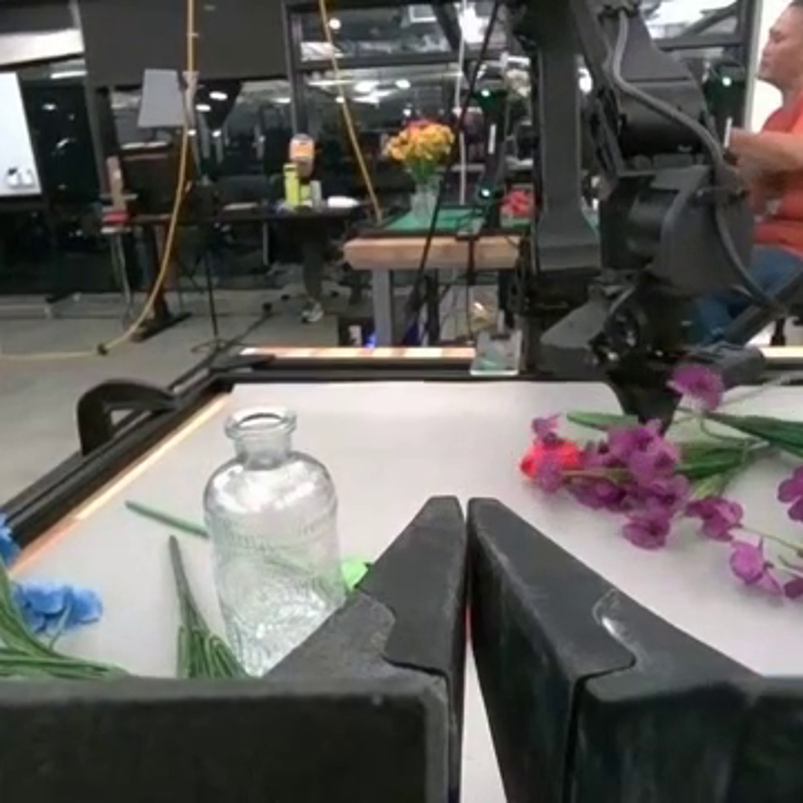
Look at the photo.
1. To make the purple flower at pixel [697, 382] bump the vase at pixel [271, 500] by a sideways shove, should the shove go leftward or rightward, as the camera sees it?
leftward
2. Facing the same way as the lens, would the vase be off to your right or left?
left
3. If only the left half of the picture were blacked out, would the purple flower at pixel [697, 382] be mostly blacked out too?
no
